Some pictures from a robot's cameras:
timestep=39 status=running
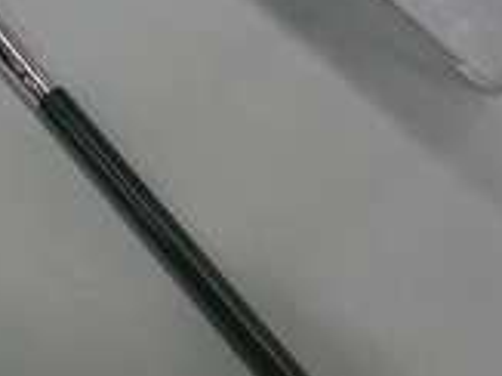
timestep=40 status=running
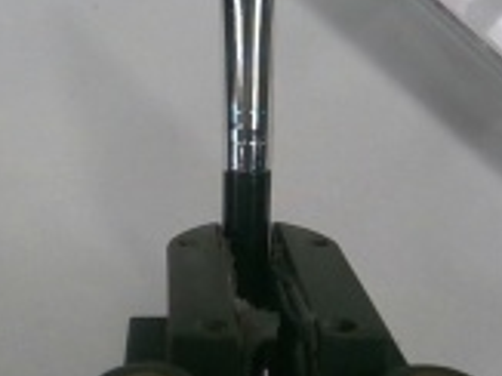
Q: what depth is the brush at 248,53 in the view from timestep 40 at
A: Depth: 9.3 centimeters.
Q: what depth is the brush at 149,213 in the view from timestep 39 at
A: It's 14.6 centimeters away.
